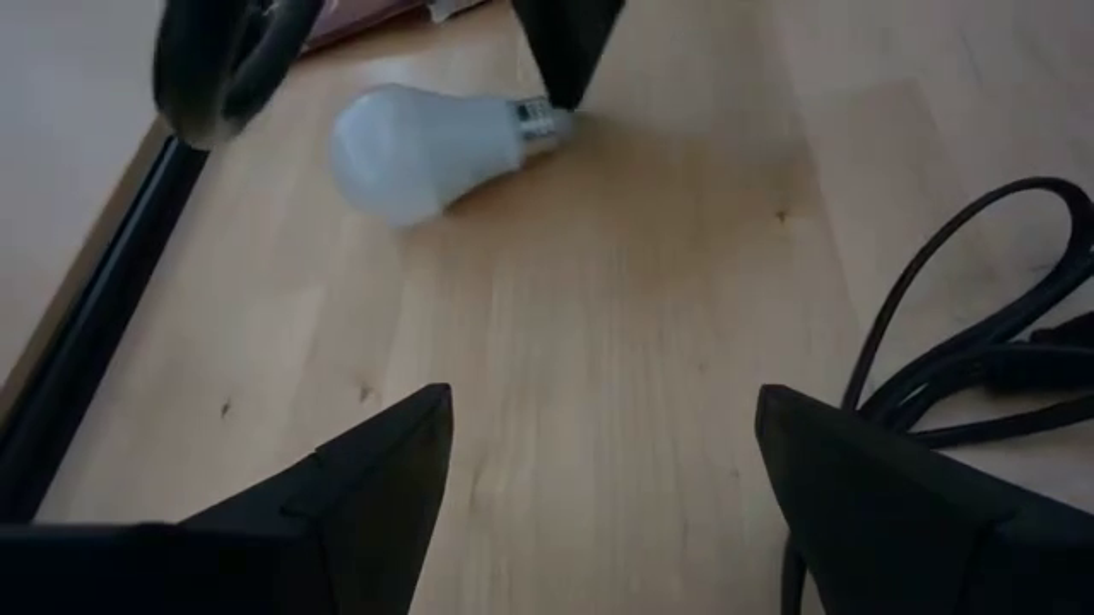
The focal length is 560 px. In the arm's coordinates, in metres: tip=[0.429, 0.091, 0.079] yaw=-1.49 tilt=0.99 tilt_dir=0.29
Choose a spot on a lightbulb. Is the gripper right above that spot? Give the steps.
Lightbulb: pixel (419, 152)
Where the gripper would land: (664, 518)
Gap right in the picture ≈ -0.081 m
Gap up in the picture ≈ 0.144 m
Picture right, in the arm's axes = (cos(yaw), sin(yaw)) = (cos(-1.49), sin(-1.49)) = (0.081, -0.997)
Picture up, in the arm's axes = (-sin(yaw), cos(yaw)) = (0.997, 0.081)
Move = gap right · picture right + gap up · picture up = -0.081 · (0.081, -0.997) + 0.144 · (0.997, 0.081) = (0.137, 0.092) m
New position = tip + move = (0.429, 0.091) + (0.137, 0.092) = (0.566, 0.183) m
Distance to move = √(0.137² + 0.092²) = 0.165 m
Lined up (within 0.02 m)? 0.165 ≥ 0.02, so no
